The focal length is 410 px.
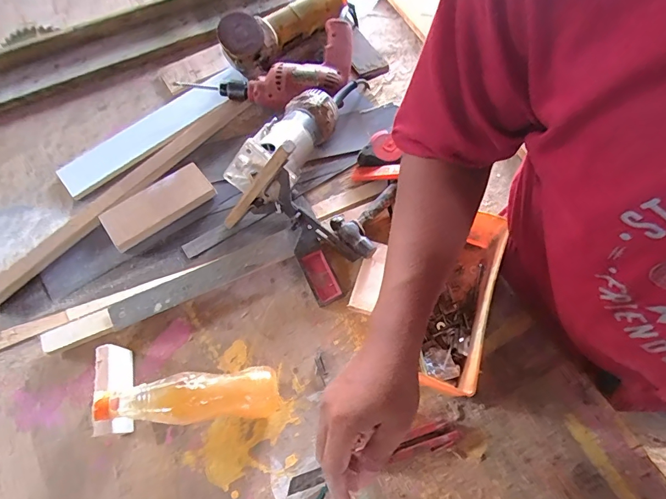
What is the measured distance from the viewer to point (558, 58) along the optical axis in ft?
0.776

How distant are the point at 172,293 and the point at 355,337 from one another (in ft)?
0.859

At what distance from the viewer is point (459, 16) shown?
27.8cm

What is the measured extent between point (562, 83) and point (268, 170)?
0.336 m

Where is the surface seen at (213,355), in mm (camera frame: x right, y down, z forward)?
(-163, 144, 555)

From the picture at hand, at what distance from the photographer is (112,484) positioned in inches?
19.28

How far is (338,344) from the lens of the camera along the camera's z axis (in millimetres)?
559

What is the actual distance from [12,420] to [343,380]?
1.485 ft

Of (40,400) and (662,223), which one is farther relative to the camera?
(40,400)

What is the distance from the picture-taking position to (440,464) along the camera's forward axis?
495 mm

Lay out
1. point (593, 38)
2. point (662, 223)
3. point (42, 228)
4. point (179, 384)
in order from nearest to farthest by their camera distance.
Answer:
1. point (593, 38)
2. point (662, 223)
3. point (179, 384)
4. point (42, 228)

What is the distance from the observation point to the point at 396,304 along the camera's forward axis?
0.401 meters

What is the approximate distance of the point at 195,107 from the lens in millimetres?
731

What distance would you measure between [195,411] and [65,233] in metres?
0.356

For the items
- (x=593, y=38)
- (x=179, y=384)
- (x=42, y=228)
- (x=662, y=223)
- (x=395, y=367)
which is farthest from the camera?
(x=42, y=228)

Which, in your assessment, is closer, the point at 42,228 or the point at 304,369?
the point at 304,369

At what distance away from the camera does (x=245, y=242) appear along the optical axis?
618 millimetres

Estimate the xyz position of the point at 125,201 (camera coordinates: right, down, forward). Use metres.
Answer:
(-0.322, -0.075, 0.633)

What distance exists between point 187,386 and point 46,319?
25.9cm

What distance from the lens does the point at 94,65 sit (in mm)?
785

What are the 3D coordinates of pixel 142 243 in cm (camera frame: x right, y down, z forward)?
(-28.8, -1.0, 61.7)

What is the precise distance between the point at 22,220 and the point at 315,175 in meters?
0.465

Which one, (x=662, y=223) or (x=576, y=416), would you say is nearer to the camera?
(x=662, y=223)
